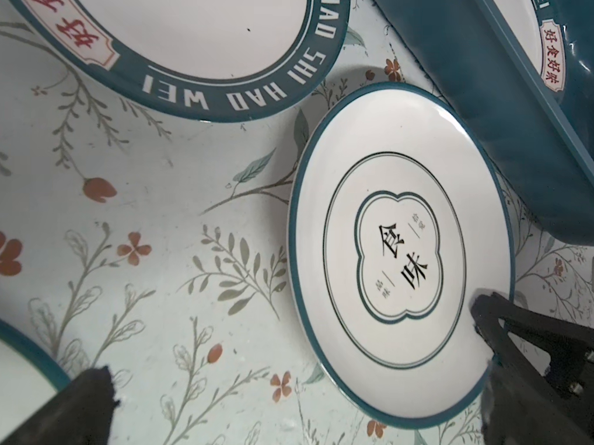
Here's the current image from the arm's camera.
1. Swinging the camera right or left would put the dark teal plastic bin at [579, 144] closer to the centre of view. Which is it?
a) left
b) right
b) right
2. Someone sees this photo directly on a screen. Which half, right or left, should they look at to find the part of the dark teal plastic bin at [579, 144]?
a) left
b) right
b) right
